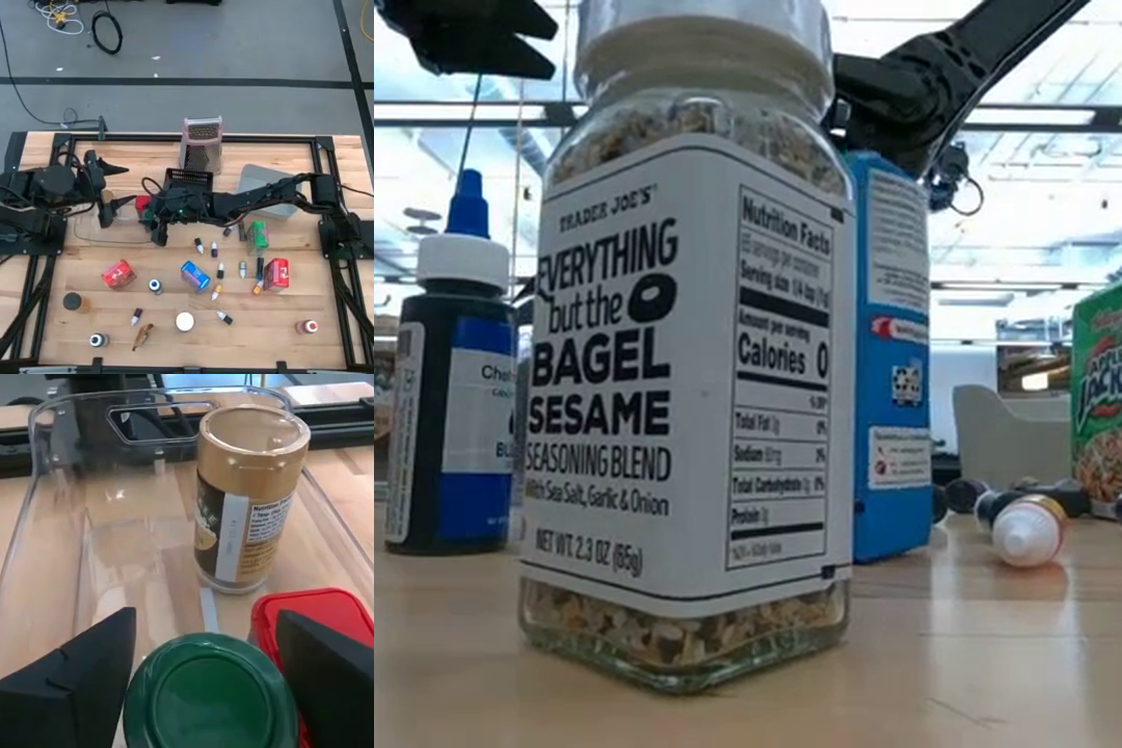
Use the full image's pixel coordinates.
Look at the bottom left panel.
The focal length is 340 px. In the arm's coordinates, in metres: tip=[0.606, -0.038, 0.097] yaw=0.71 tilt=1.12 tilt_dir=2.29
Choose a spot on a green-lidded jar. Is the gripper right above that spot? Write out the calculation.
Green-lidded jar: pixel (204, 690)
Going straight down, the gripper lands at: (204, 729)
Offset right in the image ≈ -0.004 m
Offset up in the image ≈ -0.026 m (measured in the arm's xy plane; from this camera angle, the point appears above the landing spot)
Image right, in the arm's axes = (cos(yaw), sin(yaw)) = (cos(0.71), sin(0.71)) = (0.758, 0.652)
Image up, in the arm's axes = (-sin(yaw), cos(yaw)) = (-0.652, 0.758)
Move = offset right × image right + offset up × image up = -0.004 × (0.758, 0.652) + (-0.026) × (-0.652, 0.758) = (0.014, -0.022) m
Target = tip + move = (0.606, -0.038) + (0.014, -0.022) = (0.620, -0.060) m
Length of the move = √(0.014² + (-0.022)²) = 0.026 m
Lined up (within 0.02 m)? 0.026 ≥ 0.02, so no
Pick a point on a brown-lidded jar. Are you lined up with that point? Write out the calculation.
Brown-lidded jar: pixel (248, 499)
Going straight down, the gripper lands at: (204, 729)
Offset right in the image ≈ 0.025 m
Offset up in the image ≈ 0.086 m
Image right, in the arm's axes = (cos(yaw), sin(yaw)) = (cos(0.71), sin(0.71)) = (0.758, 0.652)
Image up, in the arm's axes = (-sin(yaw), cos(yaw)) = (-0.652, 0.758)
Move = offset right × image right + offset up × image up = 0.025 × (0.758, 0.652) + 0.086 × (-0.652, 0.758) = (-0.037, 0.081) m
Target = tip + move = (0.606, -0.038) + (-0.037, 0.081) = (0.569, 0.043) m
Length of the move = √((-0.037)² + 0.081²) = 0.089 m
Lined up (within 0.02 m)? 0.089 ≥ 0.02, so no
